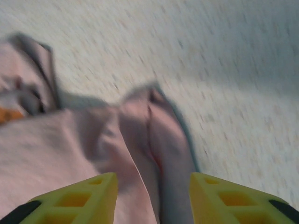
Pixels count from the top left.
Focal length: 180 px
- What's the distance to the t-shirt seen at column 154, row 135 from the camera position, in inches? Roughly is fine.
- I'd estimate 7 inches.
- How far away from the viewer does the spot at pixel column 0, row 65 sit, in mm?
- 279 millimeters or so.
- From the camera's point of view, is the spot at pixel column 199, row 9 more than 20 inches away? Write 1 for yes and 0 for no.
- 0
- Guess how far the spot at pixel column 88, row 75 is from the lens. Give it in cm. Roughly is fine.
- I'd estimate 21 centimeters.
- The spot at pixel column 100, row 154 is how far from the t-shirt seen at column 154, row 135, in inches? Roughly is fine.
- approx 2 inches
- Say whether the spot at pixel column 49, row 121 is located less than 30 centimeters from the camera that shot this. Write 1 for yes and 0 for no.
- 1
